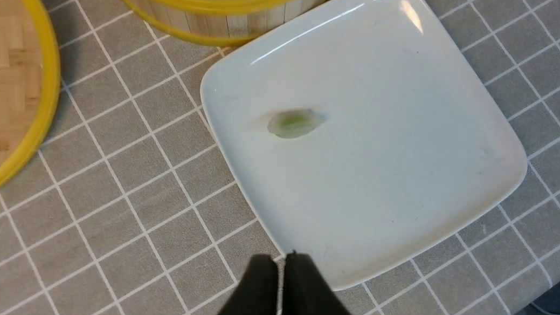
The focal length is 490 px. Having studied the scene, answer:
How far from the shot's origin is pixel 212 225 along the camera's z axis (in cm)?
42.8

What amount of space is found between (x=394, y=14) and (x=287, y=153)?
0.565 feet

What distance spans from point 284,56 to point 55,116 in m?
0.219

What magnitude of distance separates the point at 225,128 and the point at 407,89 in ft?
0.575

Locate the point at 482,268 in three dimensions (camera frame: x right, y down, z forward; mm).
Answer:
(178, 98, 430)

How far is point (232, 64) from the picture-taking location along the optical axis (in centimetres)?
44.2

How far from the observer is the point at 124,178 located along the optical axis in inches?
17.12

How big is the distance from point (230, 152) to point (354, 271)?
14.9 centimetres

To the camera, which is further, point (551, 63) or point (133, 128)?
point (551, 63)

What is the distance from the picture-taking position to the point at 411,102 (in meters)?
0.460

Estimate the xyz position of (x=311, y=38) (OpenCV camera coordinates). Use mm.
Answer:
(30, -113, 467)

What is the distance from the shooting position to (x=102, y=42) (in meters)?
0.464

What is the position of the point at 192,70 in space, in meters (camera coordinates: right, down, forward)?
(-0.083, -0.082, 0.462)

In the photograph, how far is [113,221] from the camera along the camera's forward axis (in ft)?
1.395

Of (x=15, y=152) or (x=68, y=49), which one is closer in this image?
(x=15, y=152)

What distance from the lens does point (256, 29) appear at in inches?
17.58

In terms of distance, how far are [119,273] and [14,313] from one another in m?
0.091

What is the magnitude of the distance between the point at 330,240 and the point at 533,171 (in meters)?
0.200

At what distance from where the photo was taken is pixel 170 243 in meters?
0.423

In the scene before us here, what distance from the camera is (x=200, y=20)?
424mm
